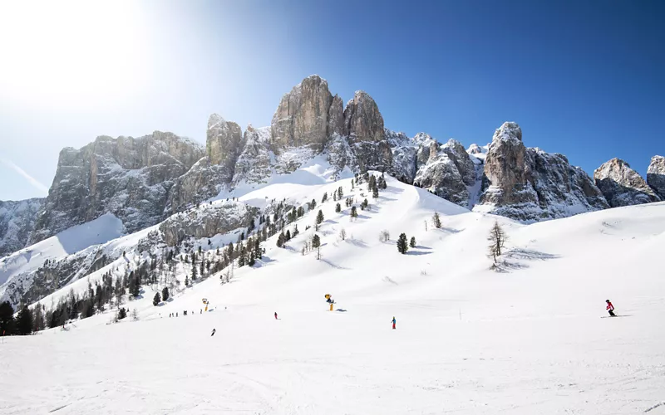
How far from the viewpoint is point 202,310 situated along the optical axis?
5659 centimetres

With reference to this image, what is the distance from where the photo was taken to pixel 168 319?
40.4 meters

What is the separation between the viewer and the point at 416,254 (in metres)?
72.3

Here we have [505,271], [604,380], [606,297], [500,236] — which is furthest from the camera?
[500,236]

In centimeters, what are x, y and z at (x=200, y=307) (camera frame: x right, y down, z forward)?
(-2744, 2086, 6378)

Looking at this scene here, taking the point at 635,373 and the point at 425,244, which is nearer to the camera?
the point at 635,373

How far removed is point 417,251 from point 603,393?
6415 centimetres

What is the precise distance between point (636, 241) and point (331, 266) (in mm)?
56184

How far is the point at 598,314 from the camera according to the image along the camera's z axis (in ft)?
81.0

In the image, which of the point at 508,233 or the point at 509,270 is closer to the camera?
the point at 509,270

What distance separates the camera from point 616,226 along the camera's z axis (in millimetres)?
61188

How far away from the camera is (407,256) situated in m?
72.1

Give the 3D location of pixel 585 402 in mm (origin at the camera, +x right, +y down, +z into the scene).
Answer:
(8554, 6616, 10352)

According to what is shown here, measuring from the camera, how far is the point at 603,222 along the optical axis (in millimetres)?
62656

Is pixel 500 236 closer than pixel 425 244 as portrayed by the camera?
Yes

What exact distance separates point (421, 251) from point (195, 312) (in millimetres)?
50937

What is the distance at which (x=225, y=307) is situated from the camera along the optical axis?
5406 cm

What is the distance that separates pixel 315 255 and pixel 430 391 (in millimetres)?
67182

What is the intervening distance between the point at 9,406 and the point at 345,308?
32991 millimetres

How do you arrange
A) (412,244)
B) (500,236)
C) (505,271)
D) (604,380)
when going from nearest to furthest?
(604,380) → (505,271) → (500,236) → (412,244)

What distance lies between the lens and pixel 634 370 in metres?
12.5

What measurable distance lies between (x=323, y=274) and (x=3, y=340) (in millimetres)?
49276

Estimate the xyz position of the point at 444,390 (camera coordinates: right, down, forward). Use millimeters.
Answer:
(4543, 7448, 12445)
